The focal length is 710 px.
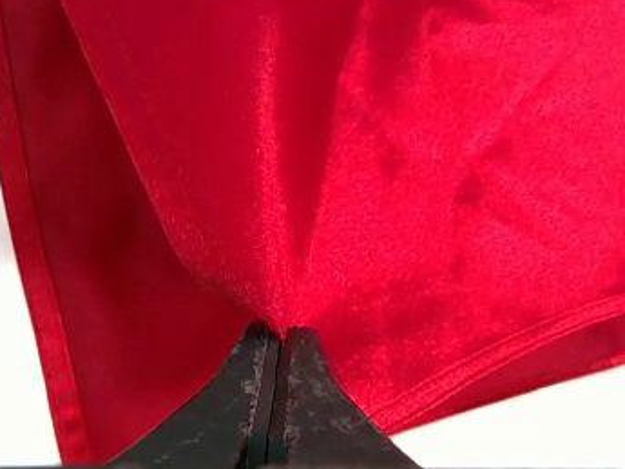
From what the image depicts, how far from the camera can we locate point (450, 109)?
25.1 cm

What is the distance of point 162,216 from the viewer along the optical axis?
21.1 cm

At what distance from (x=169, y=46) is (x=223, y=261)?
65mm

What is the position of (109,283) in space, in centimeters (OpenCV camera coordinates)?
(-6.3, 1.5, 21.8)

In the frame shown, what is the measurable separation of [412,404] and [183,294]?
10.2cm

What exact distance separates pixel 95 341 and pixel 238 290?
4.7 centimetres

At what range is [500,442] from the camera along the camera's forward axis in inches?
11.93

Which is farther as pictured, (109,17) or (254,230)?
(254,230)

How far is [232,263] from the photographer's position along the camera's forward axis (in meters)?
0.218

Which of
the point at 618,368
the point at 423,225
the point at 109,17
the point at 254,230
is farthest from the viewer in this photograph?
the point at 618,368

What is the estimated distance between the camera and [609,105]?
282 mm

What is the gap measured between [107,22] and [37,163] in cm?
4.5

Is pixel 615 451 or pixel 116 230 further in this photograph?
pixel 615 451

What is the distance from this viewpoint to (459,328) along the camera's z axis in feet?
0.879

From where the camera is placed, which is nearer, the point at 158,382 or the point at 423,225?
the point at 158,382

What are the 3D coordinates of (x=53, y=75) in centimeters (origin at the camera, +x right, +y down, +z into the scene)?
(-7.3, -4.5, 20.1)

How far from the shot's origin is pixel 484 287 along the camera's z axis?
0.881 ft

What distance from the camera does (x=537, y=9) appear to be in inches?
10.28

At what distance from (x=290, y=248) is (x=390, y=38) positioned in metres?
0.078

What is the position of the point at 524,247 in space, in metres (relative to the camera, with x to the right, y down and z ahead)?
(0.082, 0.005, 0.274)

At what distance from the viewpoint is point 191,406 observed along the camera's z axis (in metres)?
0.097

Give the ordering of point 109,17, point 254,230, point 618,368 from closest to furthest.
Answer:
point 109,17 < point 254,230 < point 618,368

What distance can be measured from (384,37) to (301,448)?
18.2 centimetres
